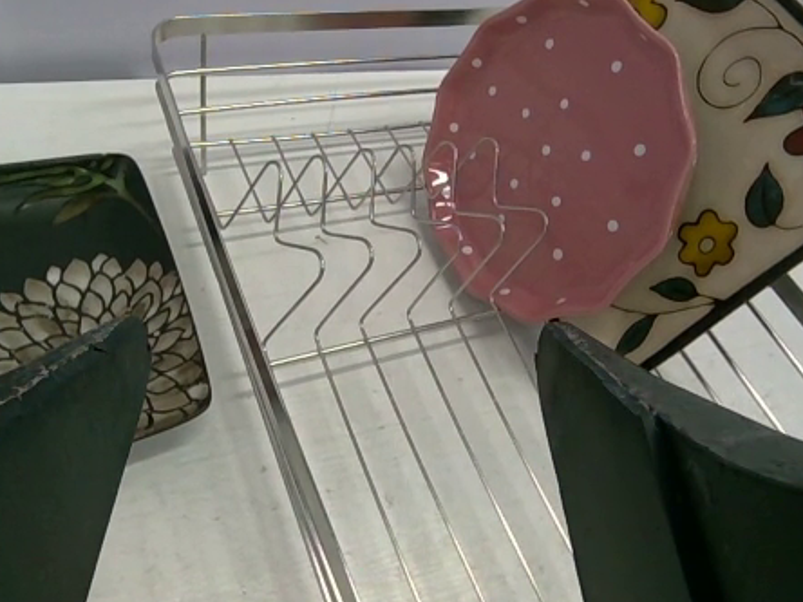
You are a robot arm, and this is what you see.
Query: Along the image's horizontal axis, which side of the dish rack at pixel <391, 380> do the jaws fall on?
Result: left
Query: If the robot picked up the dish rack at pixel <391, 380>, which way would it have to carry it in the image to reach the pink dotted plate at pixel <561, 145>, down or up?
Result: up
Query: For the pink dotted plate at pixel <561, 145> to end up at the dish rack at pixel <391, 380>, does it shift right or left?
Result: left
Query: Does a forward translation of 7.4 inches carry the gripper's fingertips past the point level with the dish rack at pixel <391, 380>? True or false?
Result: true
